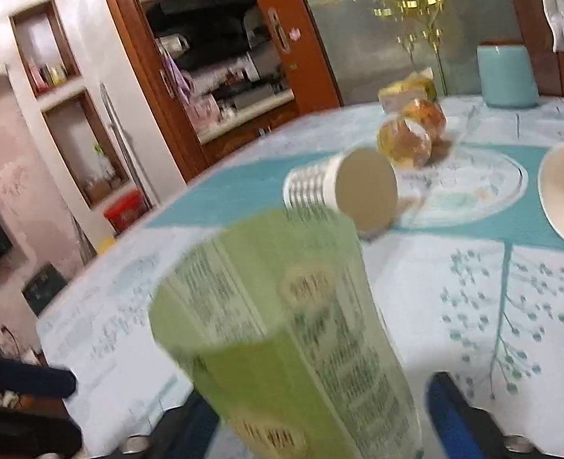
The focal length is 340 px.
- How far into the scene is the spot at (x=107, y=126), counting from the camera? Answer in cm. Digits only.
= 162.9
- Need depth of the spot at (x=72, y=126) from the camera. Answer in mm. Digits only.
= 1583
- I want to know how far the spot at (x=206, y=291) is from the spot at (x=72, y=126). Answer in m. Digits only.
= 2.004
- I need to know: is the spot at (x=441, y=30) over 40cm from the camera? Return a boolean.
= True
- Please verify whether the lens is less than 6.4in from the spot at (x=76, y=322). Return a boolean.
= False
